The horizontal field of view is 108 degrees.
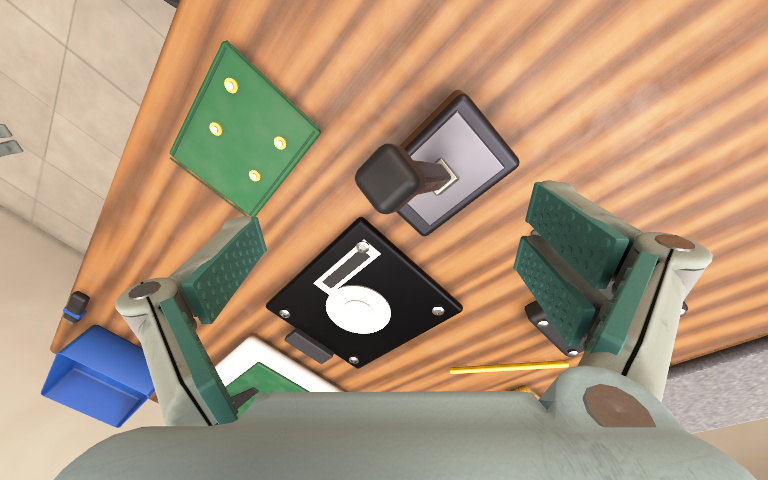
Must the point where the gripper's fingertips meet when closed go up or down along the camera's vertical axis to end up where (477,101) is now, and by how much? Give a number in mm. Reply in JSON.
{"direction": "up", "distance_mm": 154}

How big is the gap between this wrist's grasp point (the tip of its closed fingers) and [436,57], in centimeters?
26.4

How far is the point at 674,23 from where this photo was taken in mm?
266

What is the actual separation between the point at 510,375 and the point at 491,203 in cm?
39.3

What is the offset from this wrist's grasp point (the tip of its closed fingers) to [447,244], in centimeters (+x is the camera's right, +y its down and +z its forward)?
(9.3, 1.1, 29.5)

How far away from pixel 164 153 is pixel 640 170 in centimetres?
62.7

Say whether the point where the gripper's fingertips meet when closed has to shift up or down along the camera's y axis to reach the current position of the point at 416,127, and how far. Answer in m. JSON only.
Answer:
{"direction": "up", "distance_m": 0.133}

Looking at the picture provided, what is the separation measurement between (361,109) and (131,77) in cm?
127.7

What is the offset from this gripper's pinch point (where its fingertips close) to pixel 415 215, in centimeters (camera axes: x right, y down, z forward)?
(3.5, -2.5, 20.9)

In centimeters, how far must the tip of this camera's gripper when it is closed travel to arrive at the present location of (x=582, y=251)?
7.3

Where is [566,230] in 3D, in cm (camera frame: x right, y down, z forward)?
(6.3, -0.3, 9.7)

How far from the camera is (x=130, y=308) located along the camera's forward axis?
77 millimetres

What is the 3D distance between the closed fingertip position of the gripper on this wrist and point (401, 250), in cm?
31.2

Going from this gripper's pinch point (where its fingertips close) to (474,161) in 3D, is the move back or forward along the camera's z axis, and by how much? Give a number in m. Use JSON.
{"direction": "forward", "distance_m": 0.163}

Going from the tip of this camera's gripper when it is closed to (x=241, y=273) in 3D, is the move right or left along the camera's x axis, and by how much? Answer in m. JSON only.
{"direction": "left", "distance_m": 0.060}

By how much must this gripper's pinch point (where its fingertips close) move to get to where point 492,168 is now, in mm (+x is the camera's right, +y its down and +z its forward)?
(111, -71, 165)

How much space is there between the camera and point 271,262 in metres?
0.487

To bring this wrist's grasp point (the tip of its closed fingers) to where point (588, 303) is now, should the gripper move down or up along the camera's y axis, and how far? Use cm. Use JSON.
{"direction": "down", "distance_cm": 2.5}

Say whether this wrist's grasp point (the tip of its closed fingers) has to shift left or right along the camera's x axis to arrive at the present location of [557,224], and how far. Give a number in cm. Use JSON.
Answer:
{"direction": "right", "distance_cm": 5.9}

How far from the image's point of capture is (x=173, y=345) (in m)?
0.067
